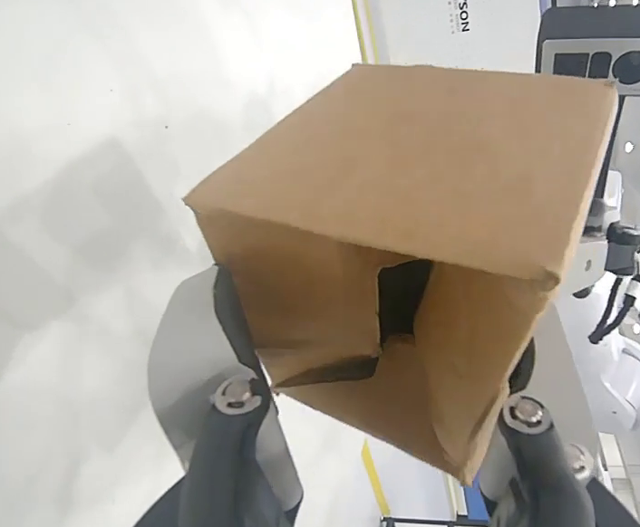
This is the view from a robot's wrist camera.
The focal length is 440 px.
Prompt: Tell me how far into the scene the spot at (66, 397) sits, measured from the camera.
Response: about 6.4 in

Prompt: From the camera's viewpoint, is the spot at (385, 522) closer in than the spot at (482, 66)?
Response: yep

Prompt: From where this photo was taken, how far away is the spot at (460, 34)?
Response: about 100.1 in

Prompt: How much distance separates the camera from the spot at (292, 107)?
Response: about 14.3 in

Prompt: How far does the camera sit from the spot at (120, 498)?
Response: about 7.0 in

